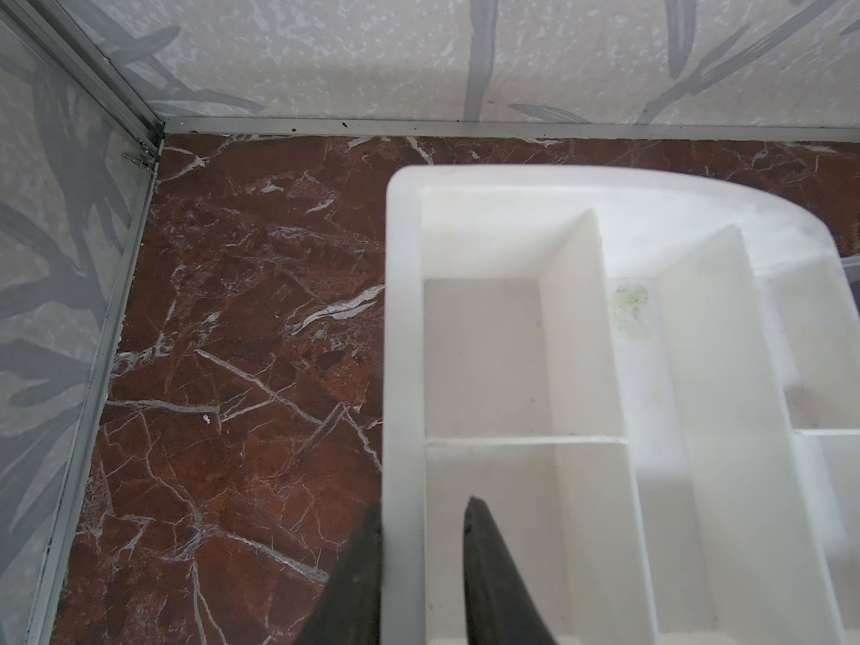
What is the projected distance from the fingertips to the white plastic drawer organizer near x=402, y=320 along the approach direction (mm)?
Approximately 24 millimetres.
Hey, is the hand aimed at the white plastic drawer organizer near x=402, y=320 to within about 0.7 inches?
No.
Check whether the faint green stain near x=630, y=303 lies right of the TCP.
Yes.
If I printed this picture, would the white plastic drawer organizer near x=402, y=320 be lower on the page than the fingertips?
No.
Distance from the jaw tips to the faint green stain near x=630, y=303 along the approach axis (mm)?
Approximately 84 millimetres.
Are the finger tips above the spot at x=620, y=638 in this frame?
Yes.
